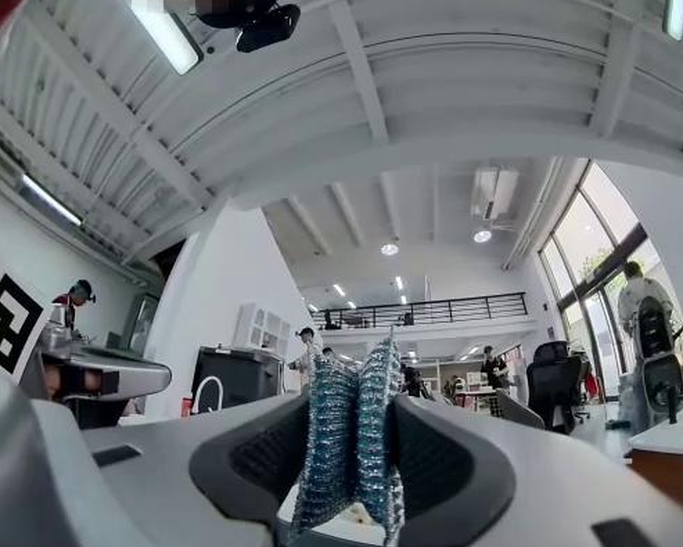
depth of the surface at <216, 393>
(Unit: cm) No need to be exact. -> approx. 117cm
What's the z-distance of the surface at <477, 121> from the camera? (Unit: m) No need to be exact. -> approx. 1.16m
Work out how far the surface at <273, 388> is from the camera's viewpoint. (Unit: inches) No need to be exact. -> approx. 54in
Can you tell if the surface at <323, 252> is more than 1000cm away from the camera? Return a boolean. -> false
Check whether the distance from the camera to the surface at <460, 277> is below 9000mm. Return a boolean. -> true
